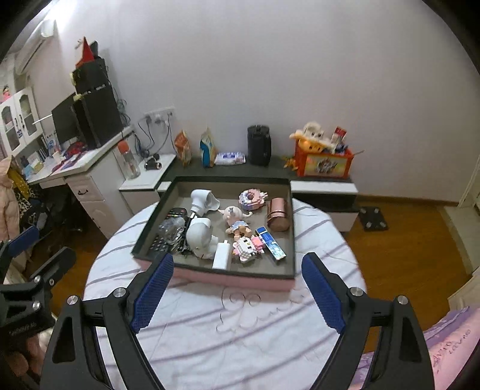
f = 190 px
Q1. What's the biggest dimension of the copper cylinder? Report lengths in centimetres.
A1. 6.7

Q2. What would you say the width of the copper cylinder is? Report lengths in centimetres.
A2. 3.8

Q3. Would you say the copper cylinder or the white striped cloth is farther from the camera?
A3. copper cylinder

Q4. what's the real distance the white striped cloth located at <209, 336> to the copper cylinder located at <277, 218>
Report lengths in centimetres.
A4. 23.9

